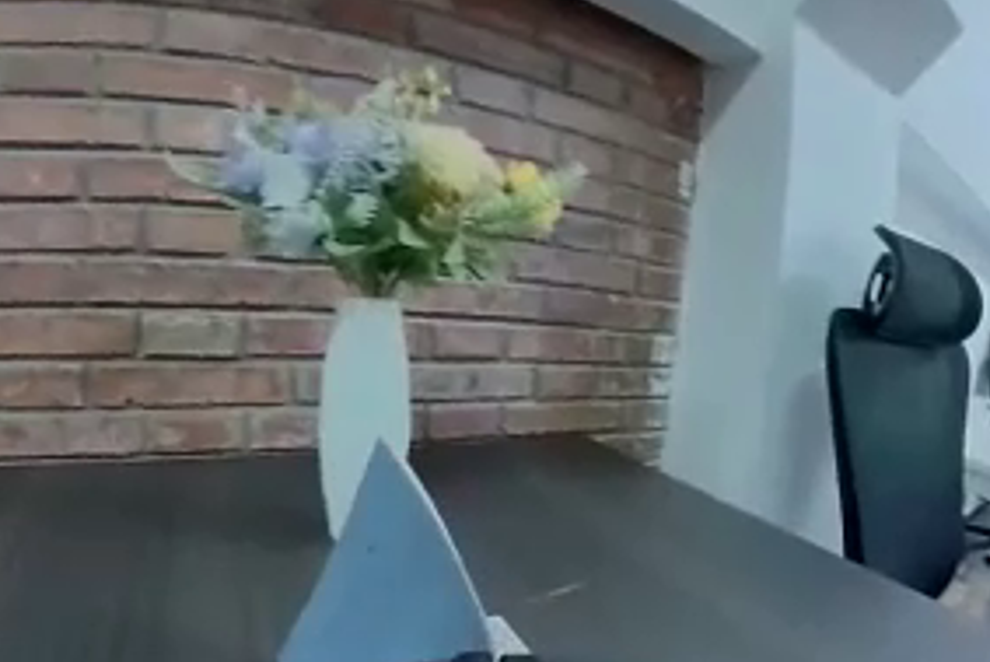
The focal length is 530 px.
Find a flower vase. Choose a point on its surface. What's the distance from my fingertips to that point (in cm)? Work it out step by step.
Where the fingertips would meet: pixel (524, 653), depth ≈ 11.0 cm
Flower vase: pixel (365, 355), depth ≈ 39.8 cm
Ahead = object depth - fingertip depth = 39.8 - 11.0 = 28.8 cm
Right of the fingertips ≈ -10.2 cm
Down from the fingertips ≈ -9.6 cm
Straight-line distance = √(ahead² + right² + down²) = √(28.8² + (-10.2)² + (-9.6)²) = 32.0 cm
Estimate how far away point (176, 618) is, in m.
0.31
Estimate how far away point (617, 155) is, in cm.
78.0
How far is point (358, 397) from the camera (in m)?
0.40
